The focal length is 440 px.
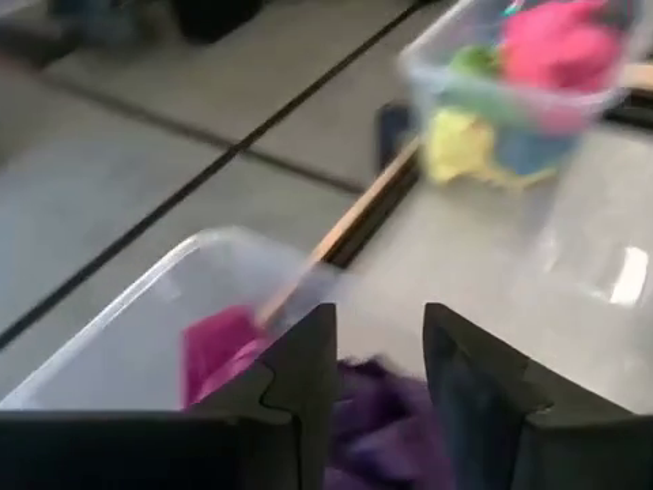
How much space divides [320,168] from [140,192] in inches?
31.84

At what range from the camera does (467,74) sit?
37.9cm

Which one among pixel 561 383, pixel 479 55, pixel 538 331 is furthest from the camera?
pixel 479 55

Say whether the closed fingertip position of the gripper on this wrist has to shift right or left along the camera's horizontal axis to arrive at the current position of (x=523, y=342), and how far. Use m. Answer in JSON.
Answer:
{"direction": "right", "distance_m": 0.148}

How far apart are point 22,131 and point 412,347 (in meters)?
2.897

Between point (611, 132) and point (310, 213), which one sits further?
point (310, 213)

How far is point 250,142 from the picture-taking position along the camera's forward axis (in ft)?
7.130

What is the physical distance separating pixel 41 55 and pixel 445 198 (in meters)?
3.790

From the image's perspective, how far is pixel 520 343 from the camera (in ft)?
1.166

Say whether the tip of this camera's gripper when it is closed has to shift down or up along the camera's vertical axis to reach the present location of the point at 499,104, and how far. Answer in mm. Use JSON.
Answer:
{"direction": "up", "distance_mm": 145}

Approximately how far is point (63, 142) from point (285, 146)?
4.095 ft

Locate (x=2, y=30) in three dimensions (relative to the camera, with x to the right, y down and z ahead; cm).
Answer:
(-265.3, -175.4, 370.2)

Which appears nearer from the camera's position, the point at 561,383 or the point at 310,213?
the point at 561,383

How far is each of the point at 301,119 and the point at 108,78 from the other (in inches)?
58.41

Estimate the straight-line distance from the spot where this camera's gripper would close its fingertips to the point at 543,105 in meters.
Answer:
0.325

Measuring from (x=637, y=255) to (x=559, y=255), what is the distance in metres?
0.069

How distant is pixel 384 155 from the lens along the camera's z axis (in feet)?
1.882

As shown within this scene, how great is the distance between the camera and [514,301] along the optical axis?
0.383 metres

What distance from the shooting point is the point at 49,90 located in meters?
2.862

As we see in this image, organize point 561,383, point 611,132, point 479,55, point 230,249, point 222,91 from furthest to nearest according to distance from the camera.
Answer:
1. point 222,91
2. point 611,132
3. point 479,55
4. point 230,249
5. point 561,383

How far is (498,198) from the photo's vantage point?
1.551 ft

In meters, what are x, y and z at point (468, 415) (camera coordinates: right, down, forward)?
(0.025, 0.030, 0.076)

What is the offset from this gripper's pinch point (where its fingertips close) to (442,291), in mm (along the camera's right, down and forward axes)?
(92, 23, 292)

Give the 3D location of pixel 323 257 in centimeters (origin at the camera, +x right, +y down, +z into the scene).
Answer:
(-0.3, 1.3, 43.1)

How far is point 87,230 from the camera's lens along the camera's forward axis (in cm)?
186.3

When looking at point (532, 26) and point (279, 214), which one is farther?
point (279, 214)

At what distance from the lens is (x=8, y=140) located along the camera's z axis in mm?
2479
